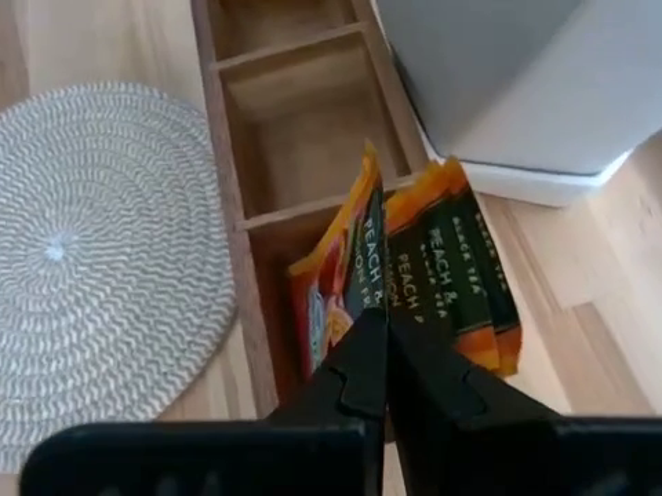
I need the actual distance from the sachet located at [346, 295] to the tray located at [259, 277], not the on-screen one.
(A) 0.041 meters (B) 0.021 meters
(A) 0.041 meters
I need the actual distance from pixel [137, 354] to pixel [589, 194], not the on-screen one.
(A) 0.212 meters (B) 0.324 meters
(A) 0.212 meters
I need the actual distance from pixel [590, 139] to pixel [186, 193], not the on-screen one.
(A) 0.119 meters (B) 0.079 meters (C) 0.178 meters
(C) 0.178 meters
